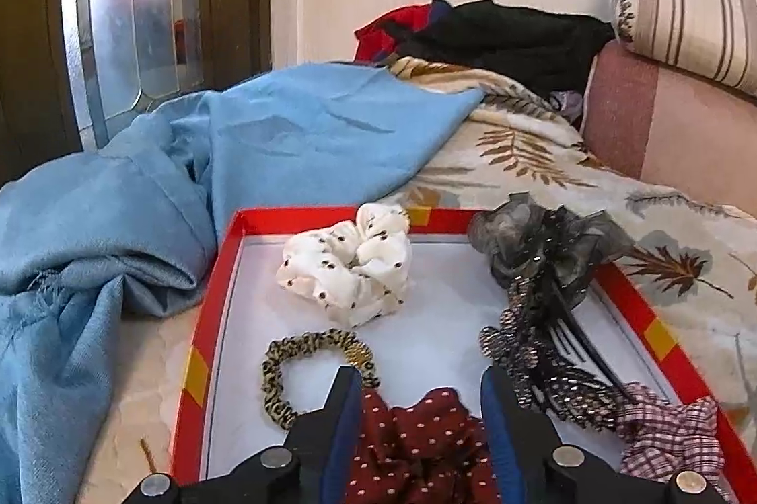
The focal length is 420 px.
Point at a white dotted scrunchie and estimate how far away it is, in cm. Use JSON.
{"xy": [323, 274], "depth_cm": 20.6}
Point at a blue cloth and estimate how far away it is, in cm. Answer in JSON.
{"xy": [95, 235], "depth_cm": 19.5}
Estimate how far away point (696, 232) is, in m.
0.406
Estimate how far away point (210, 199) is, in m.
0.296
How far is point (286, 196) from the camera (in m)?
0.320
